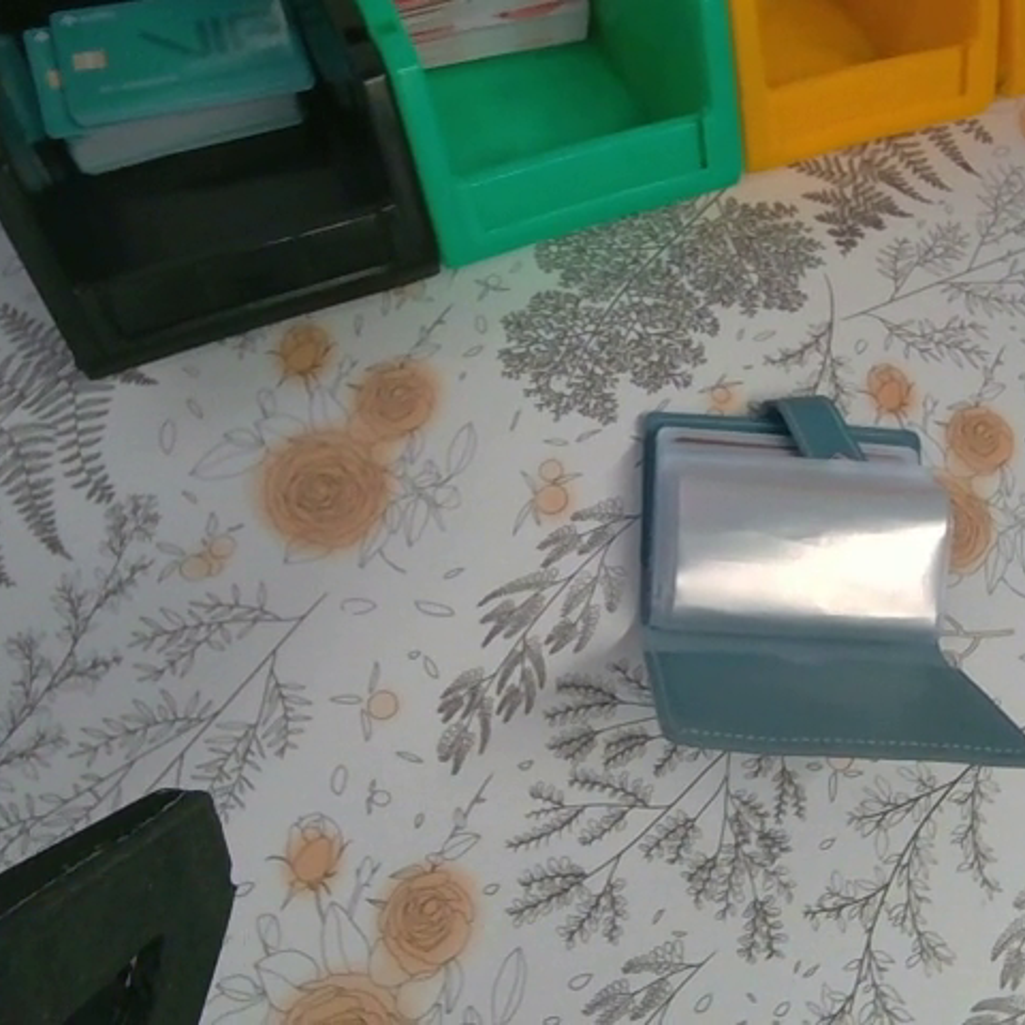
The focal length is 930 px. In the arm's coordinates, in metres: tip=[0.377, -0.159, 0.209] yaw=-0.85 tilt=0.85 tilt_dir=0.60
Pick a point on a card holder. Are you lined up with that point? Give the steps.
Card holder: pixel (799, 517)
Spot straight below the gripper: (579, 885)
Offset right in the picture ≈ 0.070 m
Offset up in the picture ≈ 0.112 m
Picture right, in the arm's axes = (cos(yaw), sin(yaw)) = (cos(-0.85), sin(-0.85)) = (0.660, -0.751)
Picture up, in the arm's axes = (-sin(yaw), cos(yaw)) = (0.751, 0.660)
Move = offset right * picture right + offset up * picture up = 0.070 * (0.660, -0.751) + 0.112 * (0.751, 0.660) = (0.130, 0.021) m
Target = tip + move = (0.377, -0.159) + (0.130, 0.021) = (0.507, -0.138) m
Length of the move = sqrt(0.130^2 + 0.021^2) = 0.132 m
Lined up (within 0.02 m)? 0.132 >= 0.02, so no
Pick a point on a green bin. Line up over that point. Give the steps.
Green bin: pixel (534, 169)
Spot straight below the gripper: (579, 885)
Offset right in the picture ≈ -0.022 m
Offset up in the picture ≈ 0.231 m
Picture right, in the arm's axes = (cos(yaw), sin(yaw)) = (cos(-0.85), sin(-0.85)) = (0.660, -0.751)
Picture up, in the arm's axes = (-sin(yaw), cos(yaw)) = (0.751, 0.660)
Move = offset right * picture right + offset up * picture up = -0.022 * (0.660, -0.751) + 0.231 * (0.751, 0.660) = (0.159, 0.169) m
Target = tip + move = (0.377, -0.159) + (0.159, 0.169) = (0.536, 0.010) m
Length of the move = sqrt(0.159^2 + 0.169^2) = 0.232 m
Lined up to begin with (within 0.02 m)? 0.232 >= 0.02, so no
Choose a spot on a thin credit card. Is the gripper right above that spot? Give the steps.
Thin credit card: pixel (156, 58)
Spot straight below the gripper: (579, 885)
Offset right in the picture ≈ -0.166 m
Offset up in the picture ≈ 0.288 m
Picture right, in the arm's axes = (cos(yaw), sin(yaw)) = (cos(-0.85), sin(-0.85)) = (0.660, -0.751)
Picture up, in the arm's axes = (-sin(yaw), cos(yaw)) = (0.751, 0.660)
Move = offset right * picture right + offset up * picture up = -0.166 * (0.660, -0.751) + 0.288 * (0.751, 0.660) = (0.107, 0.315) m
Target = tip + move = (0.377, -0.159) + (0.107, 0.315) = (0.484, 0.156) m
Length of the move = sqrt(0.107^2 + 0.315^2) = 0.333 m
Lined up (within 0.02 m)? 0.333 >= 0.02, so no
